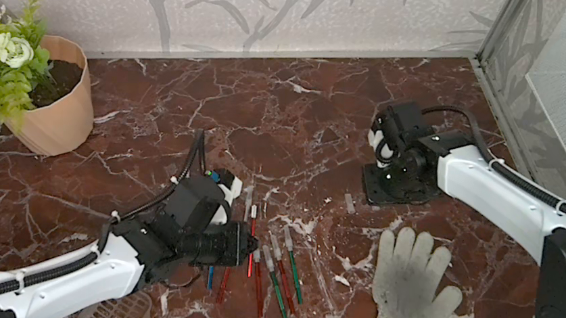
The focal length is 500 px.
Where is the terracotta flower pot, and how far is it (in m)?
(60, 120), 0.918 m
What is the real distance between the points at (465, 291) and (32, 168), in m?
0.859
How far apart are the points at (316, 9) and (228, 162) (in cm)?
42.4
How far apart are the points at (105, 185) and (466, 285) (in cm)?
70.1
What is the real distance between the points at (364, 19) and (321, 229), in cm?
52.9
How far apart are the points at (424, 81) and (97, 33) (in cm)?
79.9
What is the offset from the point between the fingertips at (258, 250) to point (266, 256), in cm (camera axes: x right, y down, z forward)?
1.9, 3.5, 7.9
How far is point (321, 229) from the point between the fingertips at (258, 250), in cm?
17.5
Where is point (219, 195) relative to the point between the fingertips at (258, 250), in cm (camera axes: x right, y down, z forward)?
-6.3, -11.9, -14.8
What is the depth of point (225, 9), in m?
1.173
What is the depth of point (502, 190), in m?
0.552
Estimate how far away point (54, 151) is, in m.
1.028
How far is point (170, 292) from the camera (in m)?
0.868
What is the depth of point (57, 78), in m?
1.026
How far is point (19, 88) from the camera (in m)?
0.816
